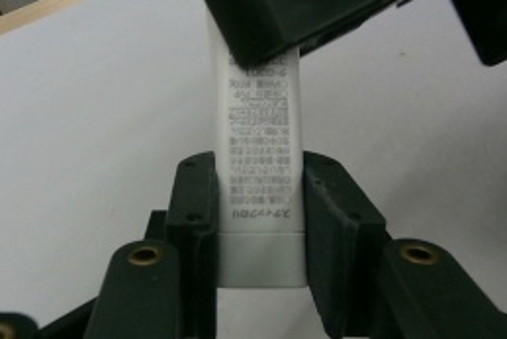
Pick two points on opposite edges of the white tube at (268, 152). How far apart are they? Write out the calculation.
Actual size ≈ 1.8 cm
Endpoints: (216, 154), (300, 151)
Size in pixels = √((300 − 216)² + (154 − 151)²) = 84 px
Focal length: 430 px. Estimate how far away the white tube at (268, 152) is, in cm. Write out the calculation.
Distance = focal length × actual size / size in pixels = 430 × 1.8 / 84 = 9.2 cm
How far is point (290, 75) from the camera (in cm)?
9.2
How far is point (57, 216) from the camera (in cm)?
20.0
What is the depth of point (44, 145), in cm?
23.9
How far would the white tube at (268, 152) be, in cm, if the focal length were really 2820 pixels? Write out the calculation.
Distance = focal length × actual size / size in pixels = 2820 × 1.8 / 84 = 60.4 cm
